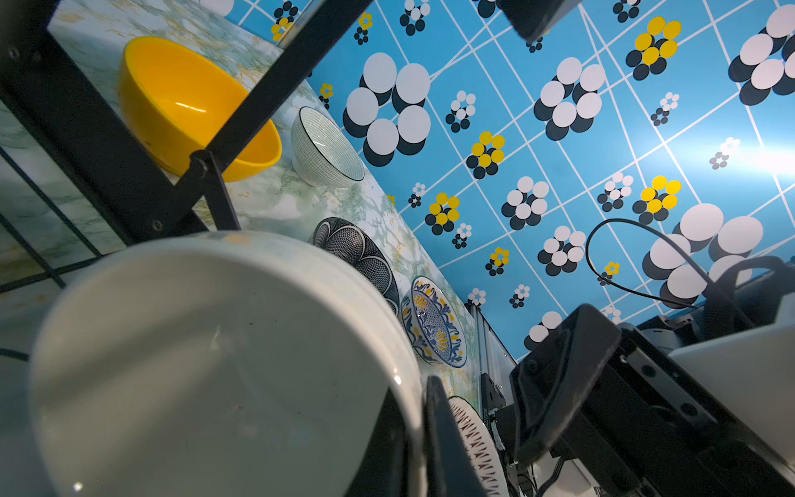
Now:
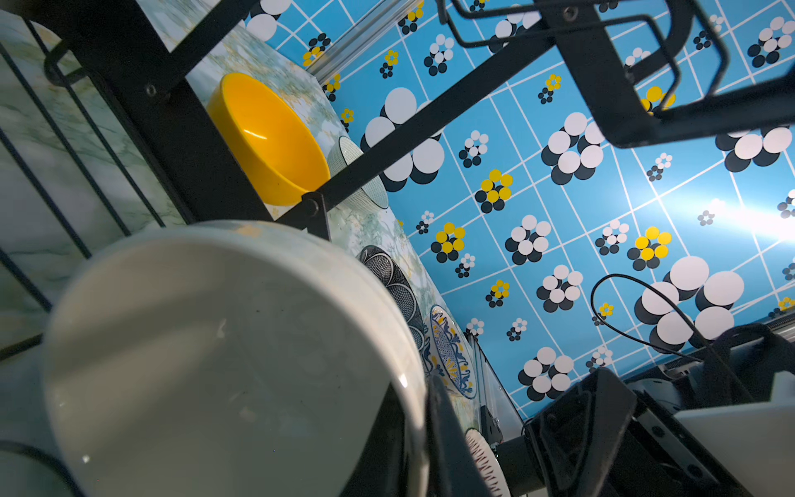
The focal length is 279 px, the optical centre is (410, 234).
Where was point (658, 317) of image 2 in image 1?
[669, 271]
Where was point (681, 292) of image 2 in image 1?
[693, 243]
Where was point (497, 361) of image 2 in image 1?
[501, 330]
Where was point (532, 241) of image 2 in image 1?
[529, 204]
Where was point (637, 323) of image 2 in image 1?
[646, 279]
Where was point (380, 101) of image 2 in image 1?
[358, 71]
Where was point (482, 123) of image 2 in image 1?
[468, 82]
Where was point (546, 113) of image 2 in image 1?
[536, 62]
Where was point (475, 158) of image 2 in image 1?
[464, 121]
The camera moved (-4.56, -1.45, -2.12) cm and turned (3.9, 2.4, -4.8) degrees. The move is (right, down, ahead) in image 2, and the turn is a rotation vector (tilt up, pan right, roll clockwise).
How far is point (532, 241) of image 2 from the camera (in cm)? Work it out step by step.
In image 1: (529, 204)
Lens distortion: small
Without the rotation = (529, 204) rotated by (-3.9, -2.4, 4.8) degrees = (516, 233)
Disparity in x = 516 − 532 = -16 px
Pixels from centre = 516 − 410 = 106 px
Depth = (focal length × move right − pixels from centre × move ahead) ÷ disparity = (279 × (-4.56) − 106 × (-2.12)) ÷ (-16) = (-1272.24 − (-224.72)) ÷ (-16) = -1047.52 ÷ (-16) = 65.5 cm
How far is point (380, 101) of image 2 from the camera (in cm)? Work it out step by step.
In image 1: (358, 71)
Lens distortion: small, but non-square pixels can throw off triangulation
Estimated depth ≈ 66.6 cm
